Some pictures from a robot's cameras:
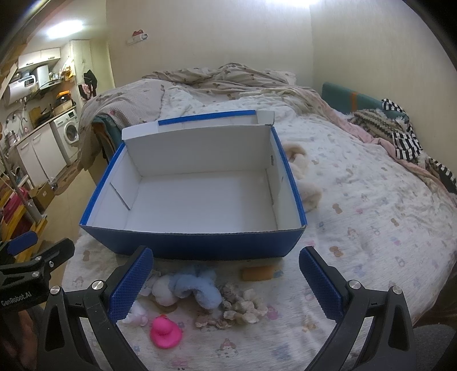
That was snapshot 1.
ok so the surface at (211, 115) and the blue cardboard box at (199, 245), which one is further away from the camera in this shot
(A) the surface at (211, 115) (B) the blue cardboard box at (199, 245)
(A) the surface at (211, 115)
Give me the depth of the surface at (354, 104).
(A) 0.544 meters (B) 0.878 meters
(B) 0.878 meters
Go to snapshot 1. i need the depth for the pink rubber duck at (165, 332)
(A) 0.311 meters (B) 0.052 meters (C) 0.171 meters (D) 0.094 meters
(C) 0.171 meters
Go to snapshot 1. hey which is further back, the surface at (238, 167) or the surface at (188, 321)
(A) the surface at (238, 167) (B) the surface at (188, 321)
(A) the surface at (238, 167)
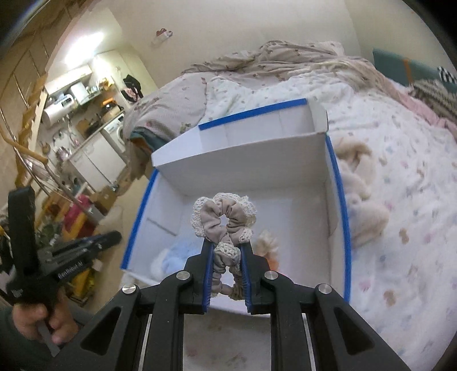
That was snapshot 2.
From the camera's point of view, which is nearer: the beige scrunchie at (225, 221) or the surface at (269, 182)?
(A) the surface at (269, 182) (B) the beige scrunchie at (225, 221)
(B) the beige scrunchie at (225, 221)
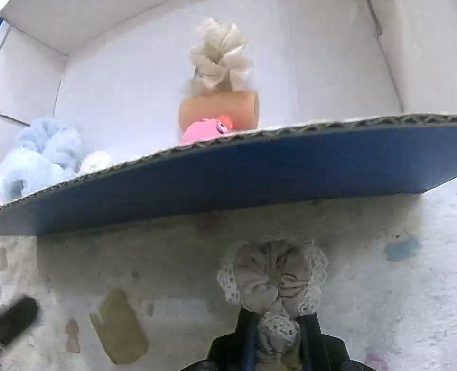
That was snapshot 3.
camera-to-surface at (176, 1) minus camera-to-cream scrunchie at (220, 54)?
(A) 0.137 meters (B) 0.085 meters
(B) 0.085 meters
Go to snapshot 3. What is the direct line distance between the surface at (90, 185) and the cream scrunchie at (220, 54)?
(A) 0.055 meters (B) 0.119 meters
(B) 0.119 meters
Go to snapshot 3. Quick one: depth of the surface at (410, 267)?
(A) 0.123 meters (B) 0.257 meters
(A) 0.123 meters
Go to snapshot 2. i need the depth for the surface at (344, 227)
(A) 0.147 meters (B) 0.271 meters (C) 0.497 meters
(A) 0.147 meters
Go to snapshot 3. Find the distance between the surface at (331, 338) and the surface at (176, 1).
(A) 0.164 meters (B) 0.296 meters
(B) 0.296 meters
